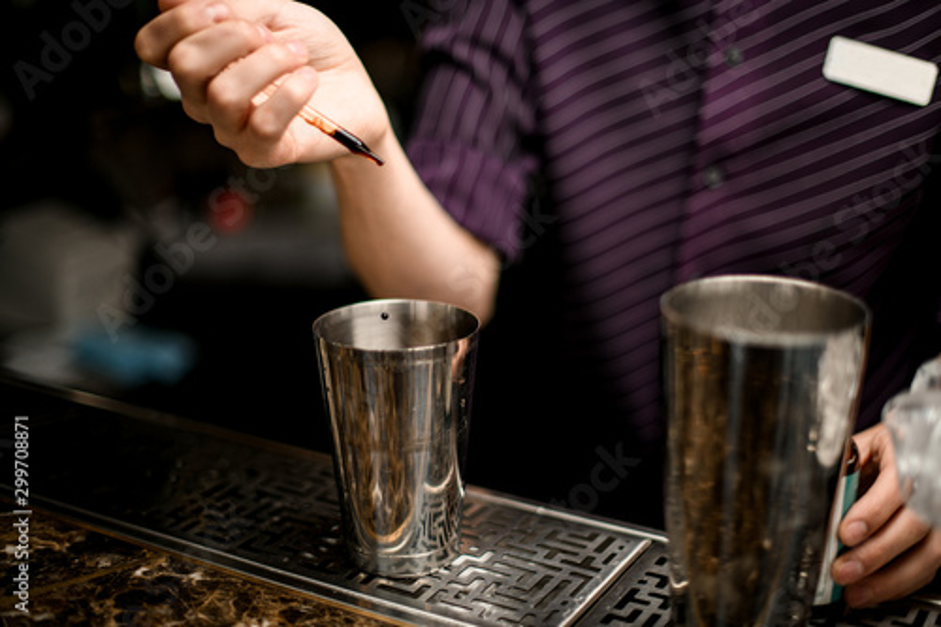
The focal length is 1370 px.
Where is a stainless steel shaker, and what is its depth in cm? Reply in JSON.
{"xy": [399, 428], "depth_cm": 70.2}
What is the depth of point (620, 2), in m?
0.985
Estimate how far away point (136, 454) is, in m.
0.855
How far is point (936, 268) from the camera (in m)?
1.010
